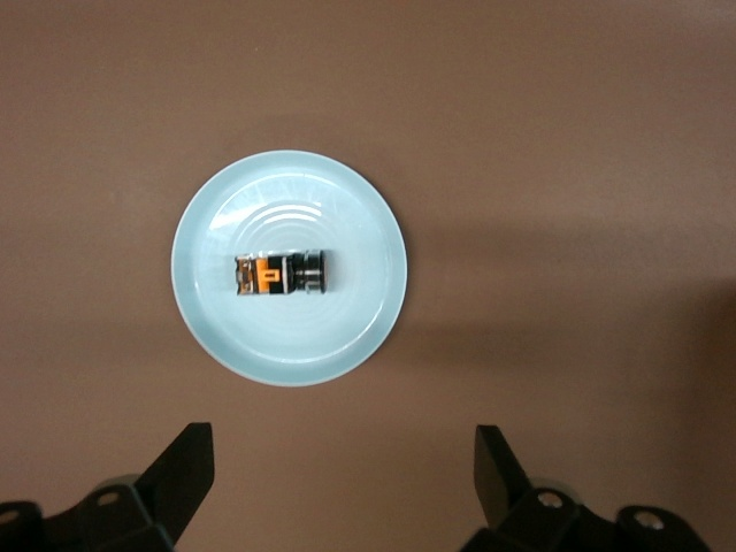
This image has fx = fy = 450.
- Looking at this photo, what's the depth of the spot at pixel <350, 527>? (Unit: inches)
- 15.6 inches.
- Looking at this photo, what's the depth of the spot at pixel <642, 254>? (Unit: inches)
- 14.3 inches.
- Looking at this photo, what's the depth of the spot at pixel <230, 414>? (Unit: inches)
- 15.2 inches.
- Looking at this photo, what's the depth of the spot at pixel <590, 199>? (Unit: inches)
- 14.1 inches.
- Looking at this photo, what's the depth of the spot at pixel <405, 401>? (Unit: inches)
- 15.0 inches.
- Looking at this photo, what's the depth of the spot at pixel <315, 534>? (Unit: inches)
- 15.7 inches.
